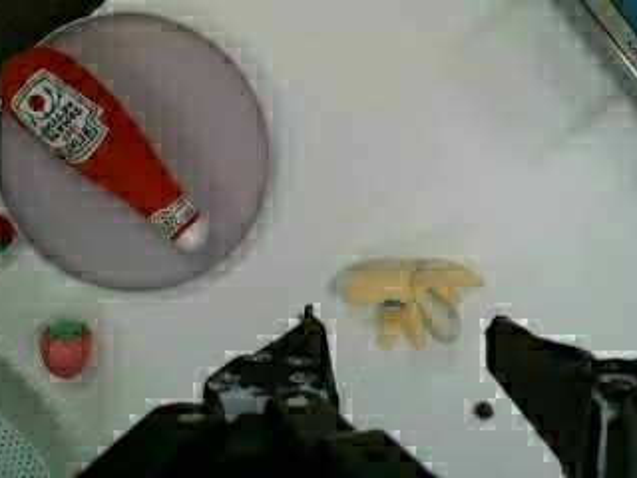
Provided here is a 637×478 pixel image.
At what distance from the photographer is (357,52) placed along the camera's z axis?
1.787ft

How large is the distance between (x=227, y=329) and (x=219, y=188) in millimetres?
122

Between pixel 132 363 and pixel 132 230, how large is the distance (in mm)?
115

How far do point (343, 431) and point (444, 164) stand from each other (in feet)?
1.55

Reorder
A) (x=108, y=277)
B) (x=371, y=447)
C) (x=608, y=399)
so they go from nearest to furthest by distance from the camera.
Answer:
(x=371, y=447) → (x=608, y=399) → (x=108, y=277)

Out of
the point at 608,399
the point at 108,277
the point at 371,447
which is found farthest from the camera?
the point at 108,277

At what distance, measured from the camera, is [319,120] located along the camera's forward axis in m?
0.54

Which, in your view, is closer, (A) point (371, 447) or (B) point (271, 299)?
(A) point (371, 447)

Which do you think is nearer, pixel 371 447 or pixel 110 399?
pixel 371 447

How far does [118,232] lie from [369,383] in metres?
0.25

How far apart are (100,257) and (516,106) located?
38.8cm

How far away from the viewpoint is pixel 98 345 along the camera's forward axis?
52.1 cm

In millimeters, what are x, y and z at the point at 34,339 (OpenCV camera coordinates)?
(-243, 86, 518)

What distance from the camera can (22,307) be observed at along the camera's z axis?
513 millimetres

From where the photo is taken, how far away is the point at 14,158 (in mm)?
502

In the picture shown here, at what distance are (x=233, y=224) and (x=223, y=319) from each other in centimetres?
8.3

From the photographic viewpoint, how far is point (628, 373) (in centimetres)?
13.1

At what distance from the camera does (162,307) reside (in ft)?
1.73

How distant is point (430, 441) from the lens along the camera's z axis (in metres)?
0.55

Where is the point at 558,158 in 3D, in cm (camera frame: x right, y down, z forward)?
(21.3, -7.2, 55.8)

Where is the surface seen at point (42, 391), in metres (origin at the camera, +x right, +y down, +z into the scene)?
(-0.235, 0.130, 0.516)

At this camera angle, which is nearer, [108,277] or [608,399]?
[608,399]

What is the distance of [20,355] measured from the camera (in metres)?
0.52
